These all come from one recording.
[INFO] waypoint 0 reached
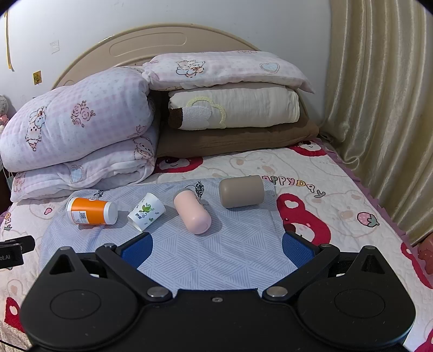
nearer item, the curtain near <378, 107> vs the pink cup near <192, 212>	The pink cup.
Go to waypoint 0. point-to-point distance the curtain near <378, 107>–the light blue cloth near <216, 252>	0.98 m.
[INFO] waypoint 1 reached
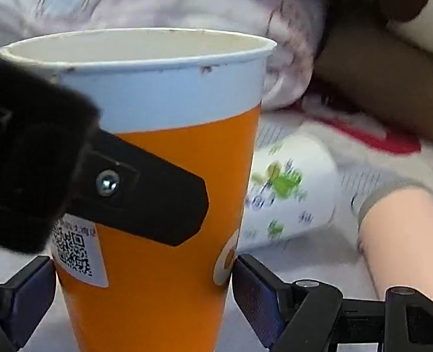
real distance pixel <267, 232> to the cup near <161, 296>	0.15 m.
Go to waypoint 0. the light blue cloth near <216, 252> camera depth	0.42 m.
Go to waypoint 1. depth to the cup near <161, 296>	0.11 m.
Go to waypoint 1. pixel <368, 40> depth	0.49 m.
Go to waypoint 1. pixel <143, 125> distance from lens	0.08 m.
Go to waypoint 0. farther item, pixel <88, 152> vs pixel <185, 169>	Pixel <185, 169>.
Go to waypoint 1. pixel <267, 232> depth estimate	0.25 m.
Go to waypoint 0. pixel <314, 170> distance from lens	0.67 m.
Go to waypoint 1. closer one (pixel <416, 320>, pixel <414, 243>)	Pixel <416, 320>.
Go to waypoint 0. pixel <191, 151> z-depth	0.71 m.
